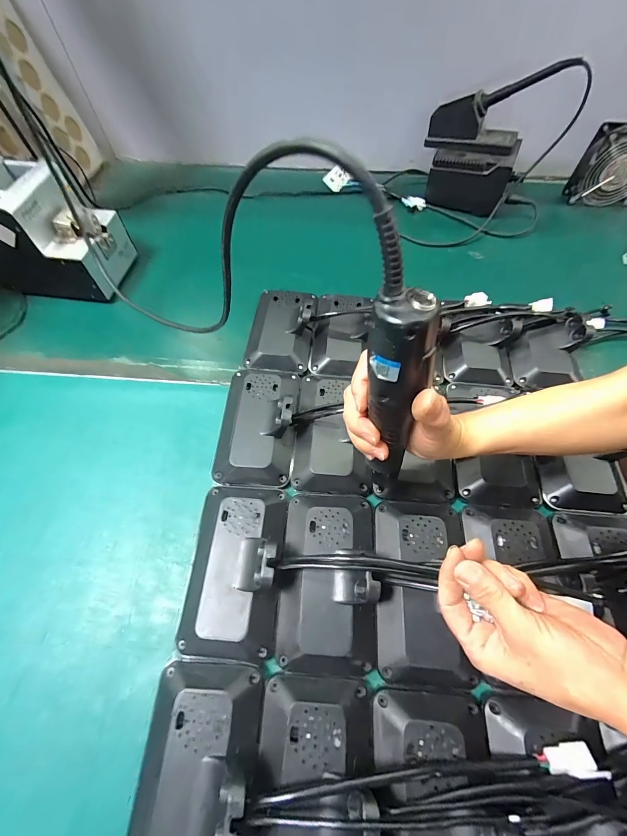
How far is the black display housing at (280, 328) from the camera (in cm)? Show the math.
Opposite edges: (288, 291), (276, 371)
Real size ≈ 11.7 cm
Apparent size = √((288 − 276)² + (371 − 291)²) = 81 px
Focal length ≈ 330 px
Depth = focal length × real size ÷ apparent size = 330 × 11.7 ÷ 81 = 47.7 cm
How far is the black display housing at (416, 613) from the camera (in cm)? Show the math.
Opposite edges: (425, 504), (430, 687)
Real size ≈ 17.7 cm
Apparent size = √((430 − 425)² + (687 − 504)²) = 183 px
Depth = focal length × real size ÷ apparent size = 330 × 17.7 ÷ 183 = 31.9 cm
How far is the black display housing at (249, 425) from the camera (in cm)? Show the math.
Opposite edges: (265, 372), (248, 486)
Real size ≈ 14.1 cm
Apparent size = √((265 − 248)² + (486 − 372)²) = 115 px
Depth = focal length × real size ÷ apparent size = 330 × 14.1 ÷ 115 = 40.5 cm
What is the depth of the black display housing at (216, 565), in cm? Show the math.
Opposite edges: (243, 488), (222, 659)
Real size ≈ 16.8 cm
Apparent size = √((243 − 222)² + (659 − 488)²) = 172 px
Depth = focal length × real size ÷ apparent size = 330 × 16.8 ÷ 172 = 32.2 cm
